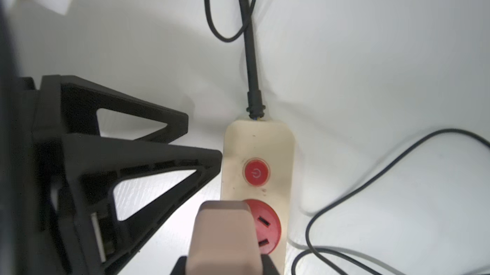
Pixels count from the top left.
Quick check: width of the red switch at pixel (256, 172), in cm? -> 1.8
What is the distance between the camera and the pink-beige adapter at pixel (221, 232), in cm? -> 8.4
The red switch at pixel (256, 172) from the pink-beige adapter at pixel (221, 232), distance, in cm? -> 7.7
